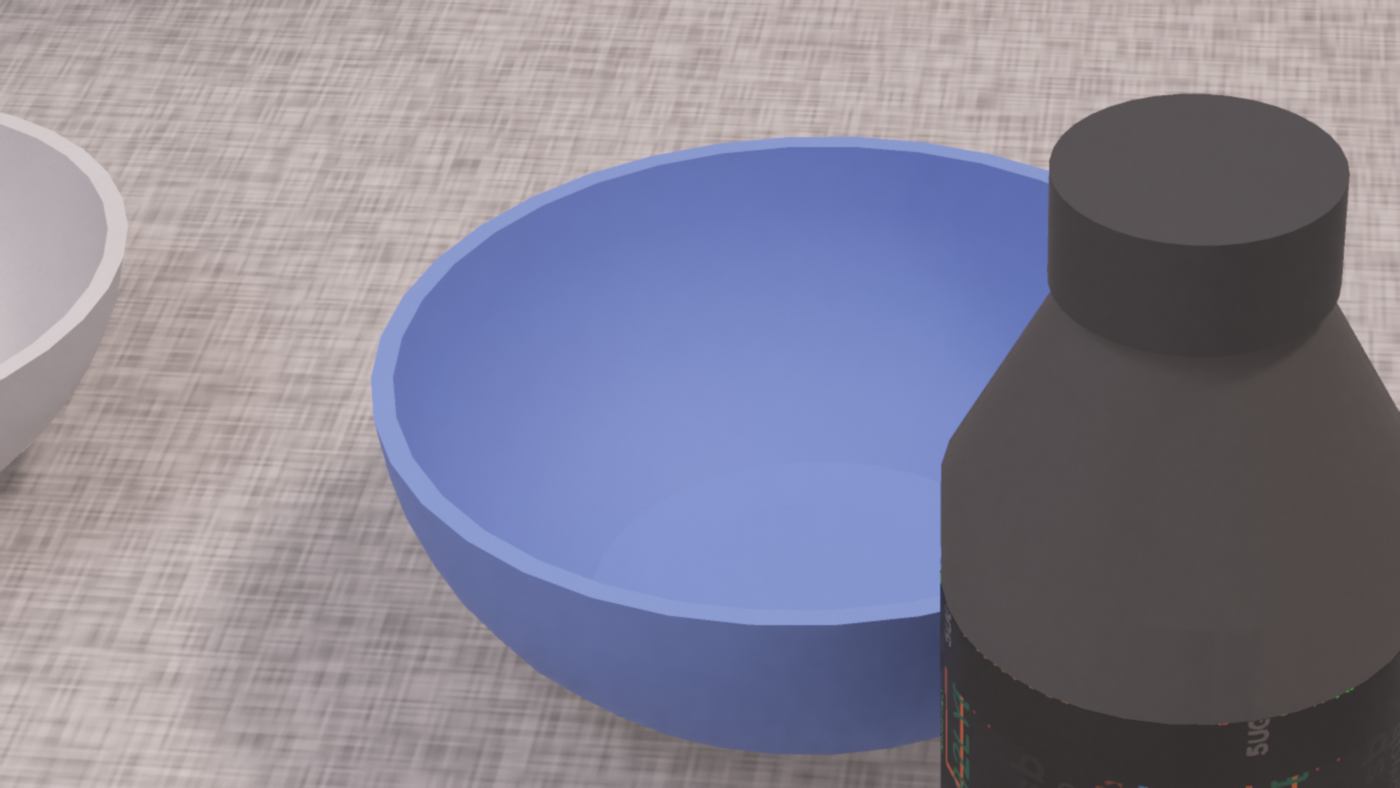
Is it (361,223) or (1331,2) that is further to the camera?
(1331,2)

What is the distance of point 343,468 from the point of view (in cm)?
54.0

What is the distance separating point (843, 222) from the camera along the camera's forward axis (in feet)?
1.740

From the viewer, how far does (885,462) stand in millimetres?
527

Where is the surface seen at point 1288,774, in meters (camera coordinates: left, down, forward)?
(-0.061, 0.040, 0.371)

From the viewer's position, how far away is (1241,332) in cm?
35.2

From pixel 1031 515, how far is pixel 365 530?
182mm

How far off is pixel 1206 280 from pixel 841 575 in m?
0.165

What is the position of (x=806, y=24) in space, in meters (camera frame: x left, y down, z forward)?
(-0.019, -0.067, 0.651)

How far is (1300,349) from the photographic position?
35.9cm

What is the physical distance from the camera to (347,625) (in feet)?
1.667

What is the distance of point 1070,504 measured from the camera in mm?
362

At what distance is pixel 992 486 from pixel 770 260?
166 millimetres

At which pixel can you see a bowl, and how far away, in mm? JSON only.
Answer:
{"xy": [716, 426], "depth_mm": 529}

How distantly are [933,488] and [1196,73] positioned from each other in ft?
0.459

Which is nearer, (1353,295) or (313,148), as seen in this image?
(1353,295)

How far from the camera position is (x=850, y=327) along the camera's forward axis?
532mm

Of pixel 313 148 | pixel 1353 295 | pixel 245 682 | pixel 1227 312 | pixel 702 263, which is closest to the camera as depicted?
pixel 1227 312
